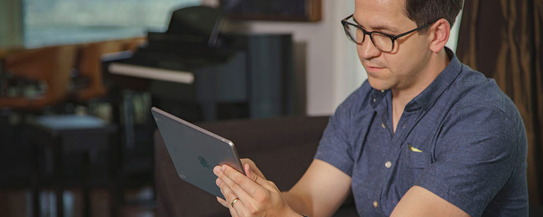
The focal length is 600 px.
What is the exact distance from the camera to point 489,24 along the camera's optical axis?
1.94 meters

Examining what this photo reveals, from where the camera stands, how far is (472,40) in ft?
6.59

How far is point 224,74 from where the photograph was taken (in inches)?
123

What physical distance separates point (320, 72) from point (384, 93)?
199 centimetres

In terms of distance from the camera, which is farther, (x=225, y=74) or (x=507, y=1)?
(x=225, y=74)

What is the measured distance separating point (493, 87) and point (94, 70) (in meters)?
3.99

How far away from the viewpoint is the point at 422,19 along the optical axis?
1.21 metres

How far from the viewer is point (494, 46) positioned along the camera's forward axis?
1947 millimetres

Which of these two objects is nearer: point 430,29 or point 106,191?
point 430,29

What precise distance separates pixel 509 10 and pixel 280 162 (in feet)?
2.83

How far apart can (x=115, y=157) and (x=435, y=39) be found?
2531 millimetres

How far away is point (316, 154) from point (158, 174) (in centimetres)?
69

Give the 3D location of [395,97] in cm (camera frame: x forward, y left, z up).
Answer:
(139, -29, 2)

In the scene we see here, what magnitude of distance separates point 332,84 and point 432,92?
2039mm

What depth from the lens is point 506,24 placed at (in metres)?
1.91

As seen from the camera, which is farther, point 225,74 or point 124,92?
point 124,92

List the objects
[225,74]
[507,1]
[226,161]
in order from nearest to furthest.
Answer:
[226,161]
[507,1]
[225,74]

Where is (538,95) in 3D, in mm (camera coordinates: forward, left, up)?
(1926, -854, 42)

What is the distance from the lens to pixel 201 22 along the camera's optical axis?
11.3ft

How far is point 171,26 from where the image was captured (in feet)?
11.9

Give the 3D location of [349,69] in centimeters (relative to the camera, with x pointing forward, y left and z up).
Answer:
(312, -41, 20)

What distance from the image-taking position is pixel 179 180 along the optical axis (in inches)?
74.0

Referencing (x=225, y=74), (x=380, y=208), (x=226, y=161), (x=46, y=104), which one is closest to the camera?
(x=226, y=161)
